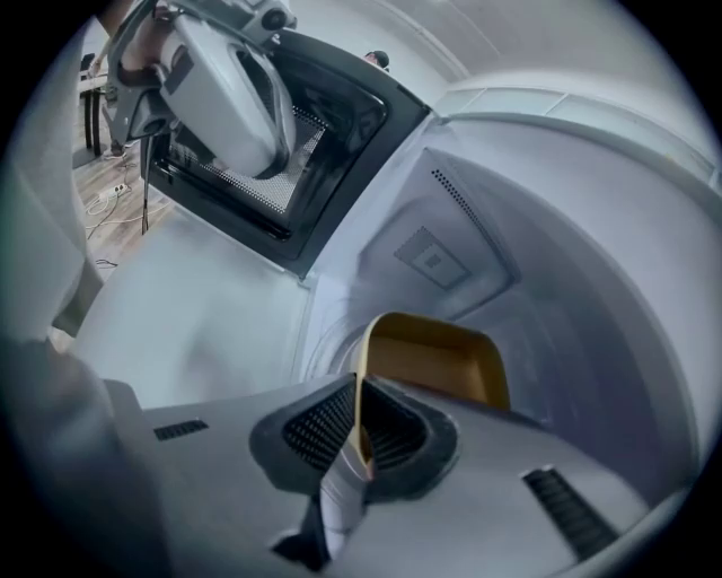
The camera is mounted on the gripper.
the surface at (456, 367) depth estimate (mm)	163
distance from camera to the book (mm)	not in this picture
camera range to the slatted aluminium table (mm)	not found
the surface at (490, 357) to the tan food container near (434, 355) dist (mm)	67
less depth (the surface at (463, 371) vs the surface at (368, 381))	surface at (368, 381)
